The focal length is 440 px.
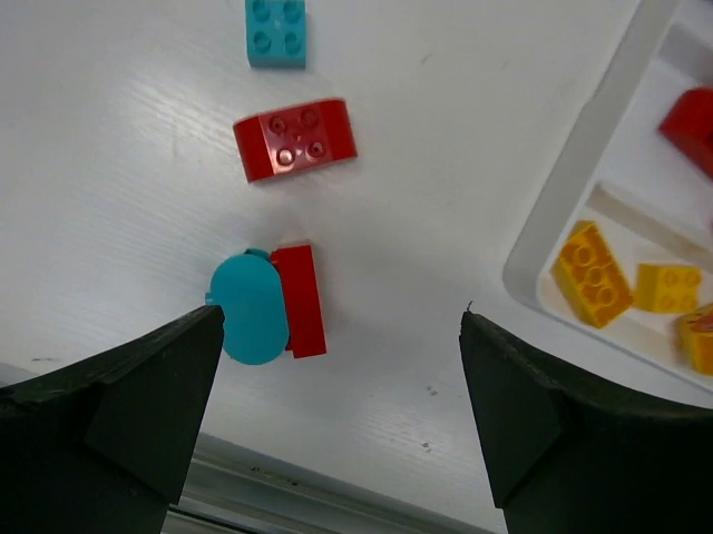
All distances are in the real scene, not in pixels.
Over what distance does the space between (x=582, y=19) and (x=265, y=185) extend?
0.222m

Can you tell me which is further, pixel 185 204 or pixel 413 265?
pixel 413 265

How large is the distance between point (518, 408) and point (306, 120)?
0.576 feet

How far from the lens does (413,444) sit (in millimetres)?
302

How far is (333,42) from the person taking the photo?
0.254 meters

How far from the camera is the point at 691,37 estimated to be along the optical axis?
0.882ft

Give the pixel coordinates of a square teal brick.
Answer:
(276, 31)

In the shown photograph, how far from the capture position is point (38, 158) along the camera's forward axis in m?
0.243

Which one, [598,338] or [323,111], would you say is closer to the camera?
[323,111]

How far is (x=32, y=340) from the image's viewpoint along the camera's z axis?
25.9 cm

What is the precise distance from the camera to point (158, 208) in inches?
10.06

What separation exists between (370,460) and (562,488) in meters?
0.244

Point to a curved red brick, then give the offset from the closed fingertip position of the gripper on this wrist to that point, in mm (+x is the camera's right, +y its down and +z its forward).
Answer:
(294, 139), offset (-25, -83, 72)

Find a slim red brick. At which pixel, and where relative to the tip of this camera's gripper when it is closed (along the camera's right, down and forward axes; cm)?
[299, 300], offset (-2.6, 0.0, 9.4)

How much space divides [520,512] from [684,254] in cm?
27.3

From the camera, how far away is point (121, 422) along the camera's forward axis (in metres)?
0.087

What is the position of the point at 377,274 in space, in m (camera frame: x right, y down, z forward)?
(0.013, 0.002, 0.279)

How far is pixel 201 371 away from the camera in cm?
13.1

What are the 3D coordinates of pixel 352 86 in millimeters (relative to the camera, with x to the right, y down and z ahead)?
(-2, -110, 259)

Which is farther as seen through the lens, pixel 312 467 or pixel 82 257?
pixel 312 467
